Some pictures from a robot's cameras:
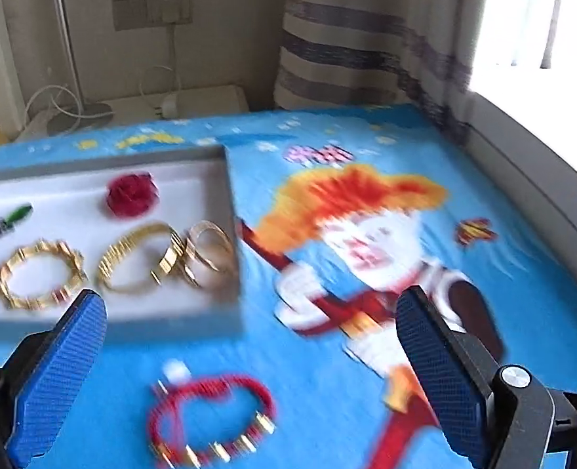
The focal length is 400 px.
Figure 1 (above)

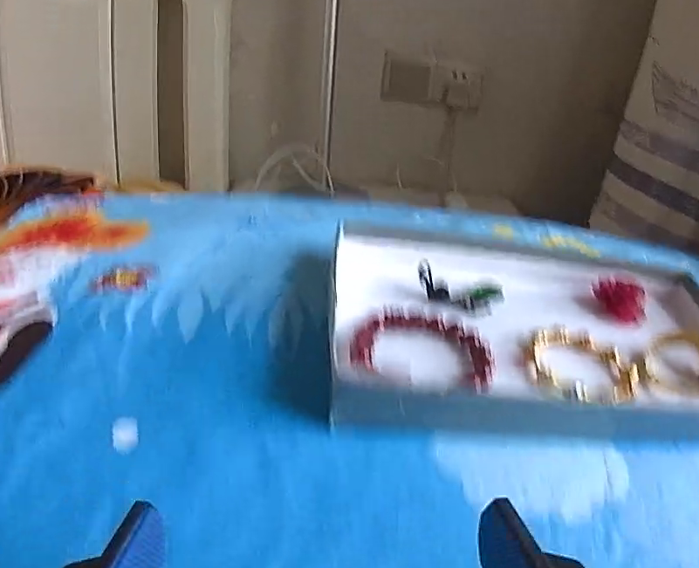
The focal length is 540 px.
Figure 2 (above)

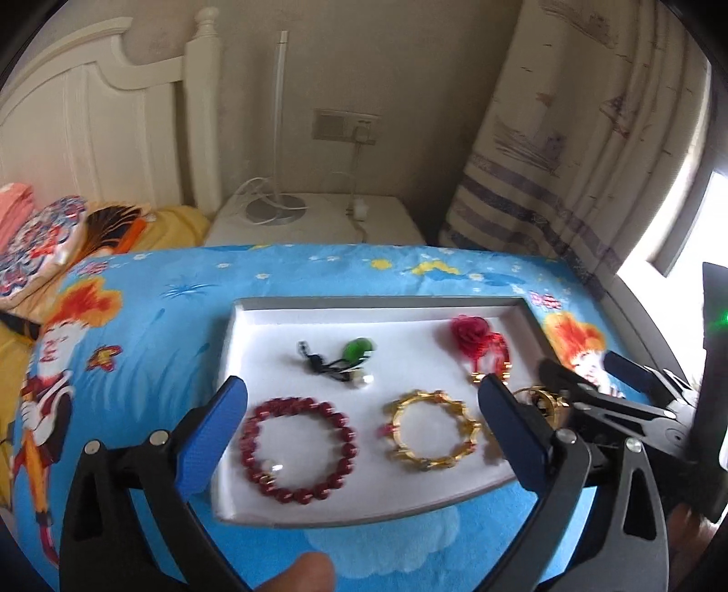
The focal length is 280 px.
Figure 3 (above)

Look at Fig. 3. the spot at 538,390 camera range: 210 mm
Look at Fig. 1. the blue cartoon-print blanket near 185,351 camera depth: 220 mm
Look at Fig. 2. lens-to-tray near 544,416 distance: 241 mm
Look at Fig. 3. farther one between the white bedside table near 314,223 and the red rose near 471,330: the white bedside table
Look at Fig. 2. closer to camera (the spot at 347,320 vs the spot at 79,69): the spot at 347,320
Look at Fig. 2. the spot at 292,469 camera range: 223 mm
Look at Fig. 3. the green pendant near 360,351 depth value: 231 mm
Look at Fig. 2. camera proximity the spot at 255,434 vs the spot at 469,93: the spot at 255,434
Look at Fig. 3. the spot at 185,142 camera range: 551 mm
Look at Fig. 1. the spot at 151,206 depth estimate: 308 mm
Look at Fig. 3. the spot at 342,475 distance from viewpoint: 156 mm
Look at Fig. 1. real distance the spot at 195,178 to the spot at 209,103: 530 mm
